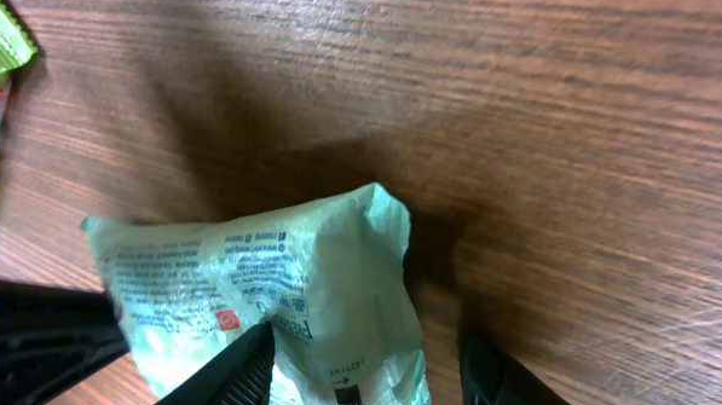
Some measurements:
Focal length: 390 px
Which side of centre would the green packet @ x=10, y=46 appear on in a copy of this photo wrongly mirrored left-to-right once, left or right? right
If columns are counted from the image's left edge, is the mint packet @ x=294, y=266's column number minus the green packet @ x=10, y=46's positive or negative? positive
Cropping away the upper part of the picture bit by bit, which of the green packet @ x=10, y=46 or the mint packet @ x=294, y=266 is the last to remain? the mint packet
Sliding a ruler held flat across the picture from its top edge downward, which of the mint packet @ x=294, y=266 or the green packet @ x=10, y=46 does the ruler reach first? the green packet
